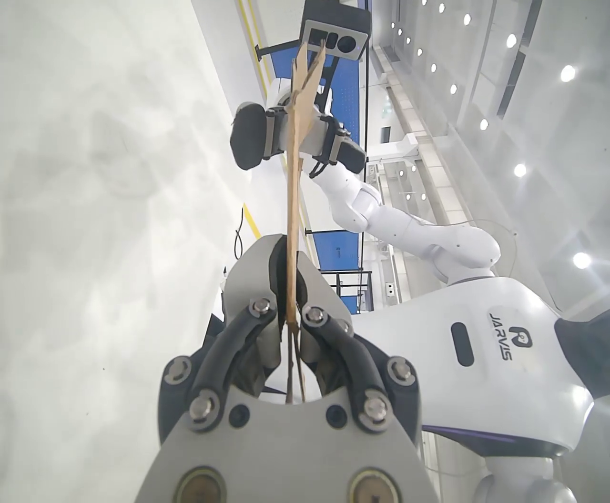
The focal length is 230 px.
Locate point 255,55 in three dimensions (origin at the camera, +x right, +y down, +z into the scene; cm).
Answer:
(-39.8, -222.4, 242.9)

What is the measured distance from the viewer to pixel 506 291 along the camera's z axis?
37.8 cm

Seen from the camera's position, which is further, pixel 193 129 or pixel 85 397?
pixel 193 129

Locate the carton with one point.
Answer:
[293, 182]

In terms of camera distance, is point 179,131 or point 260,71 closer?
point 179,131

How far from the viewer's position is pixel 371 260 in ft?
17.281

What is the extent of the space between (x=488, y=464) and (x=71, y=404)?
0.582 metres

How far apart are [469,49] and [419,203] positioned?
114.31 inches

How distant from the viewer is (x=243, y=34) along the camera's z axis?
215.8 cm

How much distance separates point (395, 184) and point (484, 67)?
103.76 inches

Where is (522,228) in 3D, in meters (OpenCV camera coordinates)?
(3.648, -0.434, 3.393)

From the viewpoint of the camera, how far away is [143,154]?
0.980 feet

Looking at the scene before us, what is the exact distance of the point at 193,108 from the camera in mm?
409

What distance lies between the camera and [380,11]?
15.971ft

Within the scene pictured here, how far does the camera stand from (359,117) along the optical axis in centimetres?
266.8

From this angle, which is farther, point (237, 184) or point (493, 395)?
point (237, 184)

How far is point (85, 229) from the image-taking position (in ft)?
0.737

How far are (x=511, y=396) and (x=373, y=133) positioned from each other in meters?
6.485
